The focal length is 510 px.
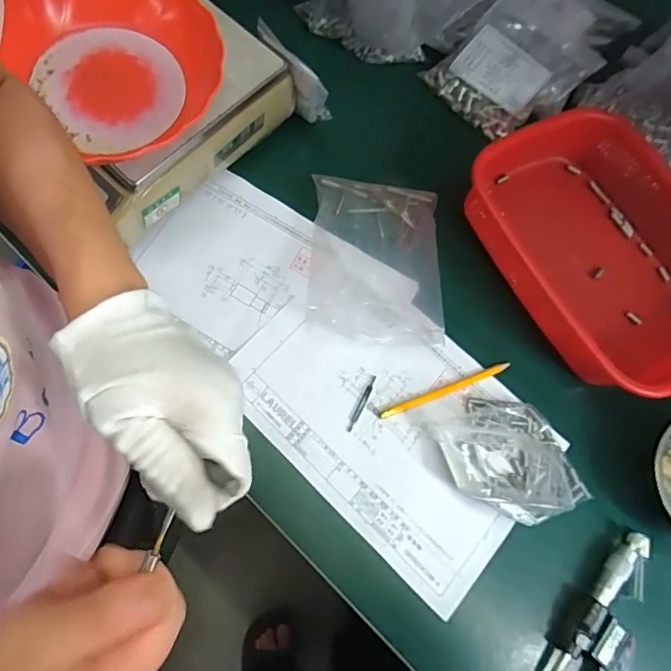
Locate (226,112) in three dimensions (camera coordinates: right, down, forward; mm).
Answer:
(-106, -214, 452)

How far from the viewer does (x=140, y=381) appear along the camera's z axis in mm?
202

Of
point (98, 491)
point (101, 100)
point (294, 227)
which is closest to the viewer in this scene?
point (98, 491)

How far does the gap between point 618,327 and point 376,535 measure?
0.33 m

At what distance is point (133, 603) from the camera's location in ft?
0.66

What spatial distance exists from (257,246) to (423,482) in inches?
11.31

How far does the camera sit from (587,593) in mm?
513

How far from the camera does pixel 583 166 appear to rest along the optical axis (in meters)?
0.64

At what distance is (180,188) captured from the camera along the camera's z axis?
0.48 metres

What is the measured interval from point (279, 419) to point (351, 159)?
329mm

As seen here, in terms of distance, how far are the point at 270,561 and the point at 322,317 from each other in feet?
2.48

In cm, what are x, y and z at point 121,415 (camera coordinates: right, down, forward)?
(-8.8, 3.2, 19.8)

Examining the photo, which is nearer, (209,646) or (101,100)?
(101,100)

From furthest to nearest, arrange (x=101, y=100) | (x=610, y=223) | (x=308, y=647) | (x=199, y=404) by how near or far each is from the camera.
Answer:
1. (x=308, y=647)
2. (x=610, y=223)
3. (x=101, y=100)
4. (x=199, y=404)

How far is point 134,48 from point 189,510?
431 mm

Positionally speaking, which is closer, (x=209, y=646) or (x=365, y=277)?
(x=365, y=277)

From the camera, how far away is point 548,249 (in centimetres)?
60.0

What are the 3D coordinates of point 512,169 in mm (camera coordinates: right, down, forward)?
(197, -196, 614)

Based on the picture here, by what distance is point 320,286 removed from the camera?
1.792ft

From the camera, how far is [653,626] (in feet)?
1.76

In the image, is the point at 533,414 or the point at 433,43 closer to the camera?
the point at 533,414

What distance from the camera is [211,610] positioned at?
107.7 cm

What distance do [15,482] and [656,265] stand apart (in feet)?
2.16
